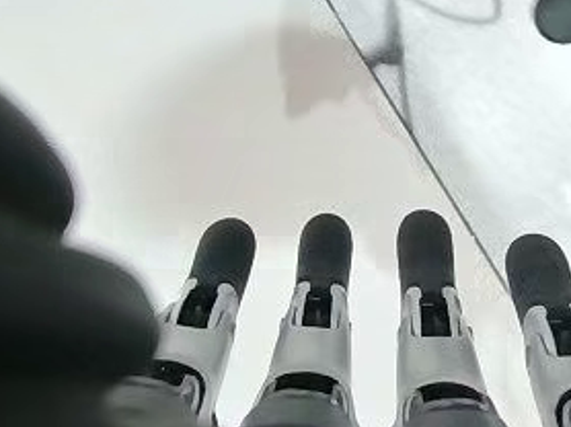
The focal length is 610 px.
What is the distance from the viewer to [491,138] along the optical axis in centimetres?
53.9

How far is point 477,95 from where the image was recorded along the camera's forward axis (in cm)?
53.3

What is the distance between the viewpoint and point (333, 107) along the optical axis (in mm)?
402

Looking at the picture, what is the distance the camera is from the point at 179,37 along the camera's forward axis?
0.975ft

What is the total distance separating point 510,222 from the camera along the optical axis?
55.3 cm

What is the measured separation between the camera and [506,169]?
542 millimetres

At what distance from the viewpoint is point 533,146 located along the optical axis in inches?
20.84

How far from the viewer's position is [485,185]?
1.809 feet
